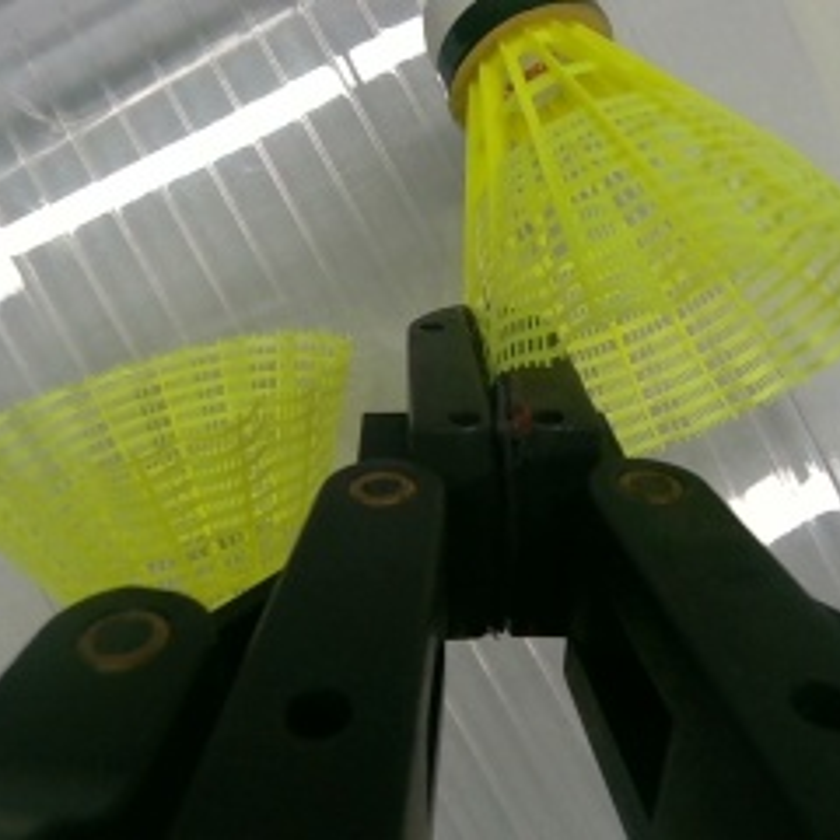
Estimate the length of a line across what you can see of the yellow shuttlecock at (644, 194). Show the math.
Real size ≈ 4.1 cm
Opposite edges: (526, 364), (709, 103)
Size in pixels = √((709 - 526)² + (364 - 103)²) = 319 px
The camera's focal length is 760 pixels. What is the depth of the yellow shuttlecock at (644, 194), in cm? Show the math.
Distance = focal length · real size / size in pixels = 760 · 4.1 / 319 = 9.8 cm
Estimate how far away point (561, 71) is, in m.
0.097
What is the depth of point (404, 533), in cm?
7.3
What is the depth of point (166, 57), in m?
0.149
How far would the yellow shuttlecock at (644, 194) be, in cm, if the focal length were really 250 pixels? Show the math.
Distance = focal length · real size / size in pixels = 250 · 4.1 / 319 = 3.2 cm
